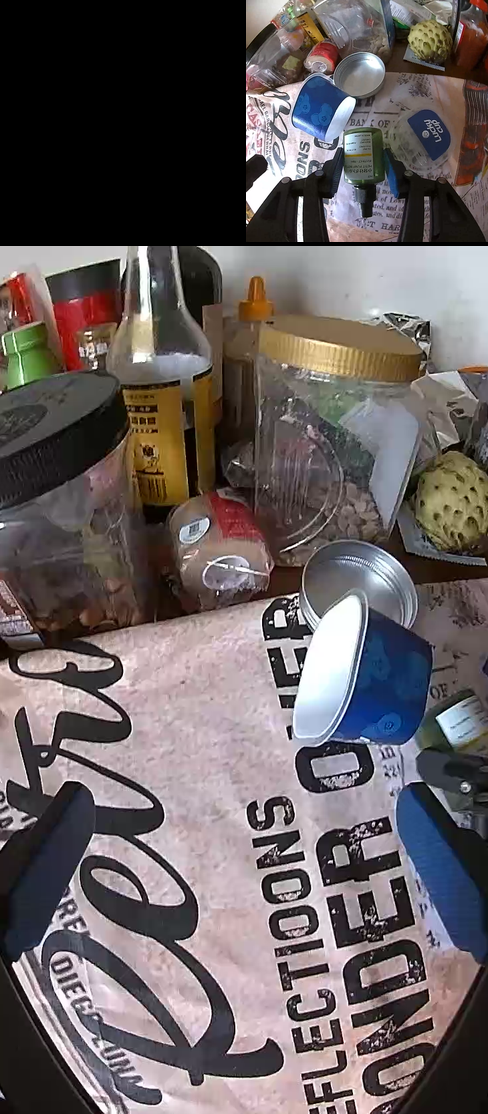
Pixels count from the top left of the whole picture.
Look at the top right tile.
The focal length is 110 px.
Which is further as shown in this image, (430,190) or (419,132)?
(419,132)

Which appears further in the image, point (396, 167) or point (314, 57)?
point (314, 57)

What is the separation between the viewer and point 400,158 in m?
0.119

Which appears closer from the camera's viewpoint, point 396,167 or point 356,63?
point 396,167

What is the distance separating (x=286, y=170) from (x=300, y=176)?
0.126 feet

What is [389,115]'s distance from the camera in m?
0.139

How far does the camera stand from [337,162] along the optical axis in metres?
0.091

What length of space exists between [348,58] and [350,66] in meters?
0.014

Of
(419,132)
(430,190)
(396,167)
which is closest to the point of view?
(430,190)

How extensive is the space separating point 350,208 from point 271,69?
288mm

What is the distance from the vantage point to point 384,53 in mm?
172

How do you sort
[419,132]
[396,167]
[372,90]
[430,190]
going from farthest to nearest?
[372,90] > [419,132] > [396,167] > [430,190]

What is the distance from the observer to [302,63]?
0.191m

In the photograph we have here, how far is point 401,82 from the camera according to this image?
149mm

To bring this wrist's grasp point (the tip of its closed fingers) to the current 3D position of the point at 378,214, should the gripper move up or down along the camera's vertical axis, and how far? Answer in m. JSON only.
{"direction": "down", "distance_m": 0.070}

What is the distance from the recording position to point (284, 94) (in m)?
0.208

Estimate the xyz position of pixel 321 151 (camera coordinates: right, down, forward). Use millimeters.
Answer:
(-62, 42, 145)

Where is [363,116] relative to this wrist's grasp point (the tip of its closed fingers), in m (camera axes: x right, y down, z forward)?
(0.000, -0.044, 0.018)

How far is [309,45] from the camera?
0.195m

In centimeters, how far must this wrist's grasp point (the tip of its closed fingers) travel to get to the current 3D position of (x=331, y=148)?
4.5

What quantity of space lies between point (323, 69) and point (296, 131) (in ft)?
0.400

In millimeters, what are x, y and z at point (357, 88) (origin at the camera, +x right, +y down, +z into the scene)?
(-14, -47, 163)

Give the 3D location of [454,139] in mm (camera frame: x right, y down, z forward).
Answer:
(106, 22, 108)

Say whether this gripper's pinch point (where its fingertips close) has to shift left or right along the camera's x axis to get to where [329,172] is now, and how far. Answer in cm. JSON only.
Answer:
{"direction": "left", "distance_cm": 2.4}

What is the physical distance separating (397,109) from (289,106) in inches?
8.02

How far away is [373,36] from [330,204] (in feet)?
0.885

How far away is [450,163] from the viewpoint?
0.101 metres
